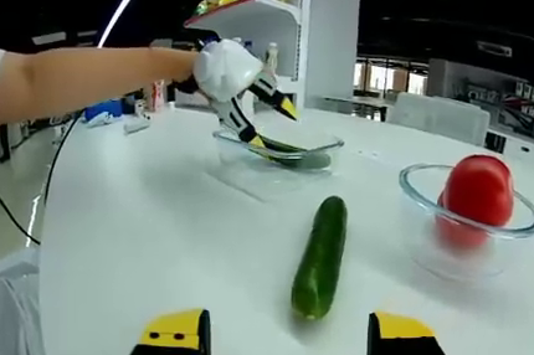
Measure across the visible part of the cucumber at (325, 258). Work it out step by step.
Physical size ≈ 2.8 cm
Edge pixels: (304, 253), (340, 262)
Size in the image = √((340 − 304)² + (262 − 253)²) = 37 px
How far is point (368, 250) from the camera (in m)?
0.24
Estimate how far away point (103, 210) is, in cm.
27.6
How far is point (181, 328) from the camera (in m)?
0.08
